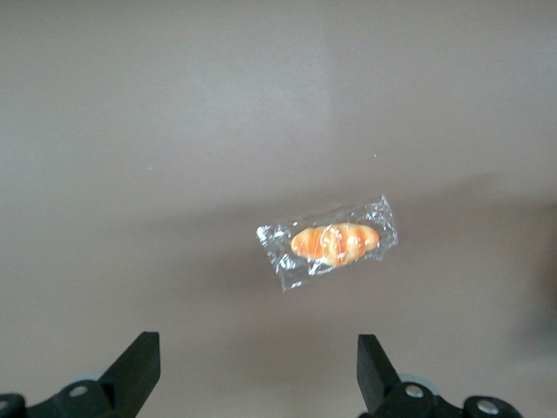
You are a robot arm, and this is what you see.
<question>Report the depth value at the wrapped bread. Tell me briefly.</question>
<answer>The depth at the wrapped bread is 51.2 cm.</answer>
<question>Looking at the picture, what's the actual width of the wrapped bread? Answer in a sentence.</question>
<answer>To fit around the wrapped bread, the fingers should spread 8.7 cm.</answer>
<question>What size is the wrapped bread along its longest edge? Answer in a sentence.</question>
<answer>The real-world length of the wrapped bread comes to approximately 20.5 cm.</answer>
